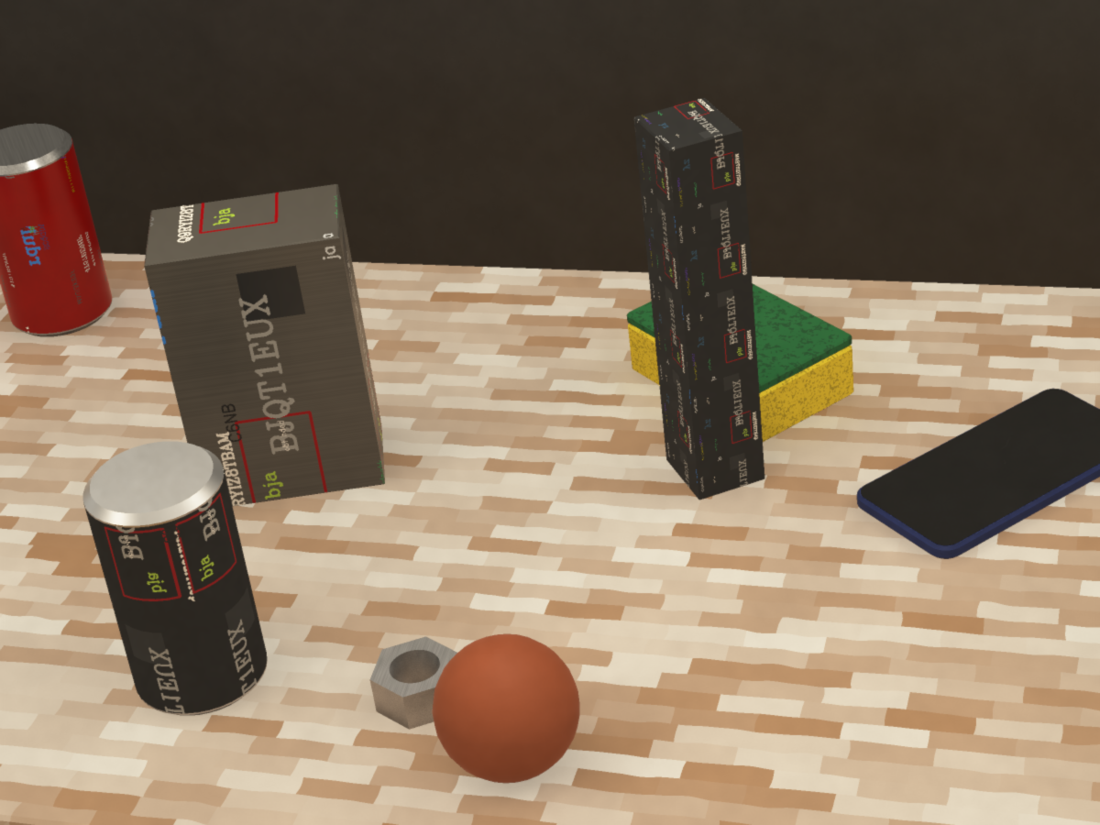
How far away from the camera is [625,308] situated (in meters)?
1.316

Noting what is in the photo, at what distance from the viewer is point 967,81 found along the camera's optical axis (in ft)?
4.641

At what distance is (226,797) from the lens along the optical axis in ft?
3.239

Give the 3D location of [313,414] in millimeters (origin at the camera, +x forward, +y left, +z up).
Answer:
(1155, 128, -1)

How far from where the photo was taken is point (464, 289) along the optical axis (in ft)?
4.453

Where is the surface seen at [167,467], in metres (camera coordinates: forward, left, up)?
(1.001, 0.179, -0.026)

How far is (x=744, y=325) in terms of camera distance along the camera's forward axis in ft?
3.589

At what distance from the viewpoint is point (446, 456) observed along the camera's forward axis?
3.940 feet

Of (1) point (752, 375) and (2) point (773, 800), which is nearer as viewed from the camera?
(2) point (773, 800)

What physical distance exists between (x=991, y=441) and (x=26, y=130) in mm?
626

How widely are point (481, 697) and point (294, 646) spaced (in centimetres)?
16.9

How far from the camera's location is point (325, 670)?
1056 millimetres

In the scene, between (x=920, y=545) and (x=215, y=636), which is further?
(x=920, y=545)

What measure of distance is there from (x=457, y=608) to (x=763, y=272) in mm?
532

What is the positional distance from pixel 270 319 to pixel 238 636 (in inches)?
7.23

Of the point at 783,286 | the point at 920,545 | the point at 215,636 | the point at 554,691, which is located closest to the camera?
the point at 554,691

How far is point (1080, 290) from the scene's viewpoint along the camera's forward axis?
127.6cm

